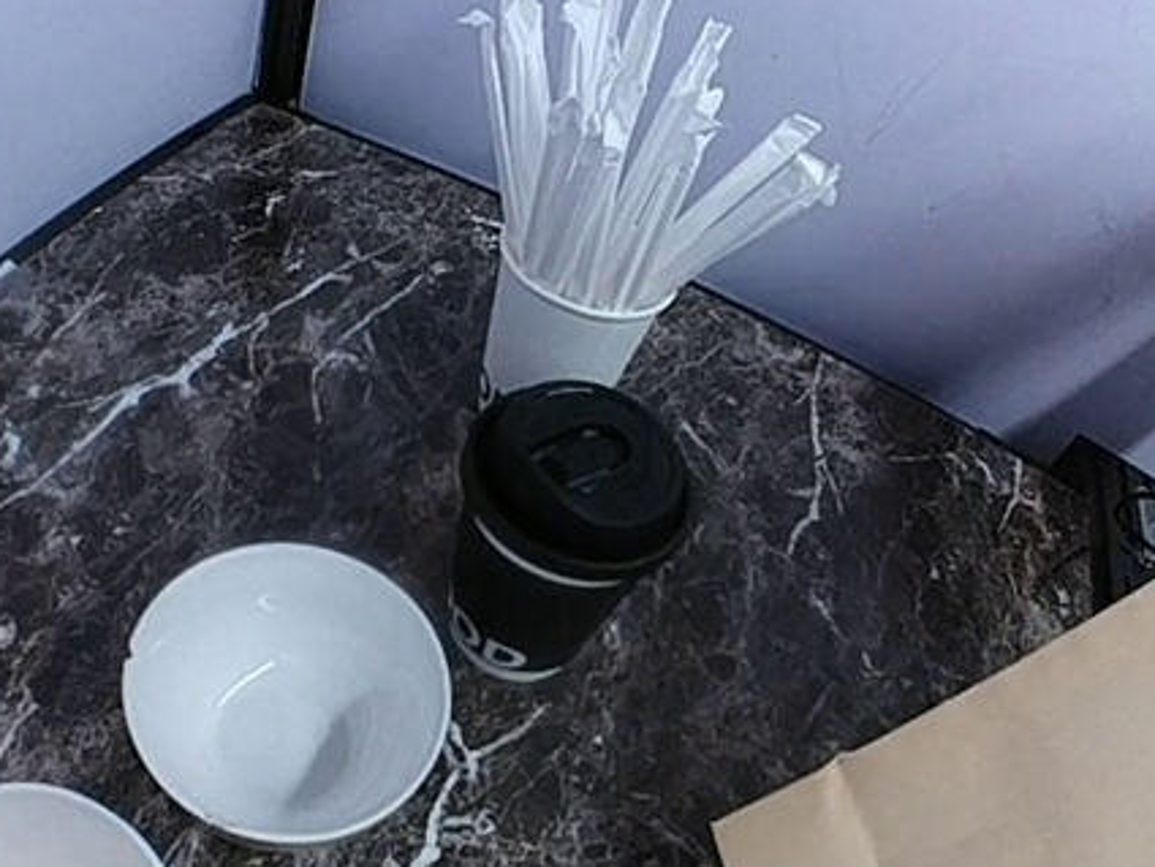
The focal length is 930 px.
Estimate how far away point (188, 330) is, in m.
0.482
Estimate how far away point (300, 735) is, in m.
0.350
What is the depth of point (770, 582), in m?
0.488
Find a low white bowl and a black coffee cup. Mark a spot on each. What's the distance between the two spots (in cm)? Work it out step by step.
Low white bowl: pixel (283, 672), depth: about 35.3 cm
Black coffee cup: pixel (574, 476), depth: about 33.0 cm
Offset in the image plane: about 13.7 cm
Depth offset = 35.3 - 33.0 = 2.3 cm
Straight-line distance = sqrt(offset in the image plane^2 + depth offset^2) = sqrt(13.7^2 + 2.3^2) = 13.9 cm
